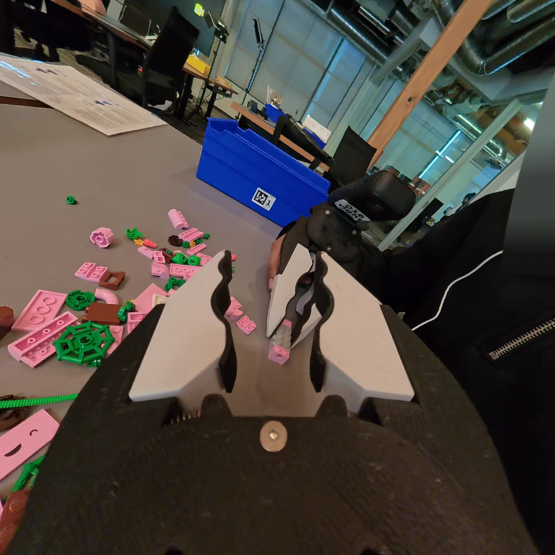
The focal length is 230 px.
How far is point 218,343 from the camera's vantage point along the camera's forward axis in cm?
7.6

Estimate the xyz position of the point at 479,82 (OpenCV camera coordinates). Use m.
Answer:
(2.668, -2.584, 3.082)

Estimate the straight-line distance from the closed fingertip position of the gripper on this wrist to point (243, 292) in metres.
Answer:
0.130

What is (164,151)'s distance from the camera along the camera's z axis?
464mm

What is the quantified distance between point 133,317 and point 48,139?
298 mm

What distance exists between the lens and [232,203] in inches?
17.59

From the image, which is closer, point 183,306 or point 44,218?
point 183,306

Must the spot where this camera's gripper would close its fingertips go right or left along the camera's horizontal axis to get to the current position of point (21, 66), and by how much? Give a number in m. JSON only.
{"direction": "left", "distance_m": 0.447}

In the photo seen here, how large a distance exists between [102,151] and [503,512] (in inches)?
18.87

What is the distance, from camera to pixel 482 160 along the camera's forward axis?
394.3 centimetres

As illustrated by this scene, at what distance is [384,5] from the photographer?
3.633m

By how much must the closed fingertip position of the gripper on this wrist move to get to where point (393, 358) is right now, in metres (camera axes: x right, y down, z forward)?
(0.036, 0.039, -0.081)

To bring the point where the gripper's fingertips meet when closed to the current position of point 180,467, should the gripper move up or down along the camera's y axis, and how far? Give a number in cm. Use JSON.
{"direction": "down", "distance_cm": 5.2}

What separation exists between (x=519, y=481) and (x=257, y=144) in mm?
672

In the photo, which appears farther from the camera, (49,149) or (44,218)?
(49,149)

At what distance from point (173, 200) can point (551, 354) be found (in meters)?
0.449

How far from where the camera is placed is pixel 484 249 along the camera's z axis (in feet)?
0.942

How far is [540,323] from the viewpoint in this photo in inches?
8.29

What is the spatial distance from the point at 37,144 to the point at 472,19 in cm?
319.6

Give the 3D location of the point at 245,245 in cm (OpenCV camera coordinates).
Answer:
(-4.9, -4.9, 35.6)

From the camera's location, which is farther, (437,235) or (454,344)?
(437,235)

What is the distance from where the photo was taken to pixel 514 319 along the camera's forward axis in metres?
0.229

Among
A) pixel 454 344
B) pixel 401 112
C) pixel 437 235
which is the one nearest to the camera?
pixel 454 344

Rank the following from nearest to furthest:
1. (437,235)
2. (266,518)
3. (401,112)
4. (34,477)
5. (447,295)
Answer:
(266,518), (34,477), (447,295), (437,235), (401,112)

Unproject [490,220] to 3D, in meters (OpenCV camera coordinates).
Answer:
(0.274, -0.074, 0.299)

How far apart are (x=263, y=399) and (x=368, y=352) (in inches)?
5.63

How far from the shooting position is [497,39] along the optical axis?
2623 mm
